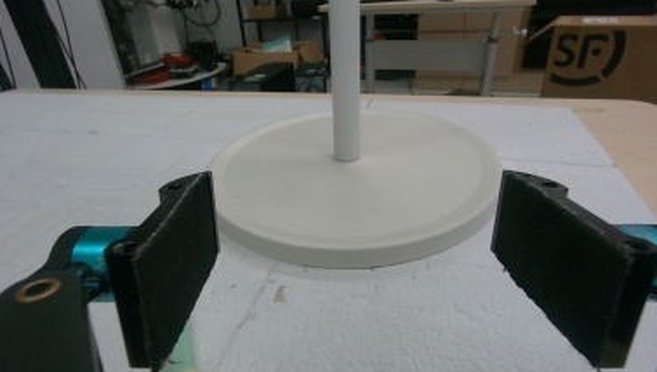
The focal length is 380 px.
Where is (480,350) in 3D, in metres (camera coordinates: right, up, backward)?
(0.060, -0.065, -0.151)

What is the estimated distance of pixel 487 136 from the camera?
1.076 feet

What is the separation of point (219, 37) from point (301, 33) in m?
0.735

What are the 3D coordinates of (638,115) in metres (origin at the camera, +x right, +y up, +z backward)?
(0.320, 0.073, -0.396)

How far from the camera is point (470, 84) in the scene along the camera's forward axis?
235.7cm

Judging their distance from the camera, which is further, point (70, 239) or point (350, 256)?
point (350, 256)

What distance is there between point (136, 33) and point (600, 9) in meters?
2.960

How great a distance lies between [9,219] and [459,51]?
1837 mm

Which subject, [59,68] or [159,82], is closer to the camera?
[59,68]

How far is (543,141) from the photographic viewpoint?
314 mm

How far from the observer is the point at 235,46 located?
318.2 centimetres

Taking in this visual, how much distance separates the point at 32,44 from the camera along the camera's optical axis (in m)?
1.188

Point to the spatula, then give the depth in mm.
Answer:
[181,365], 151 mm

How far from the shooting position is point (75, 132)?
39.6 centimetres

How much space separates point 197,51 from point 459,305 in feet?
10.720

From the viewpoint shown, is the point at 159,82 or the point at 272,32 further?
the point at 272,32

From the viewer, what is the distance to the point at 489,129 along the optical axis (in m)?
0.340

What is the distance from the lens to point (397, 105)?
1.377 feet
